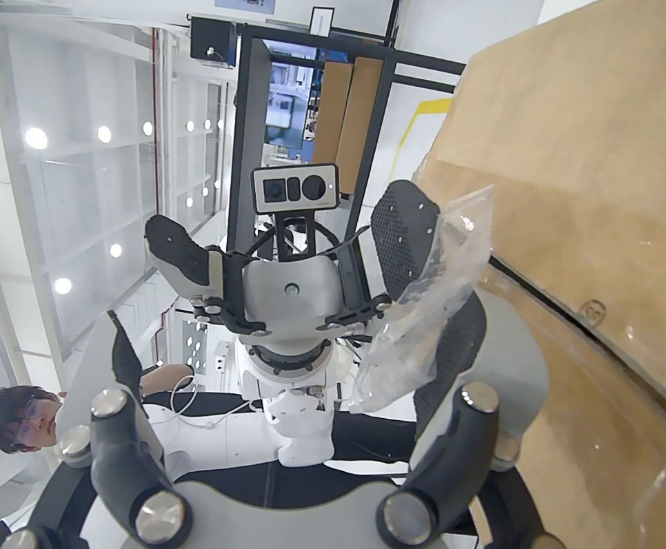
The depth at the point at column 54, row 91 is 3.1 meters.
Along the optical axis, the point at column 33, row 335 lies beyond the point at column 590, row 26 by 3.1 meters.
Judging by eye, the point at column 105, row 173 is 4.0 meters from the camera.
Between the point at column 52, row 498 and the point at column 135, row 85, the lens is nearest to the point at column 52, row 498.
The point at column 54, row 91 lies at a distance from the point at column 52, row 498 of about 4.7 meters.
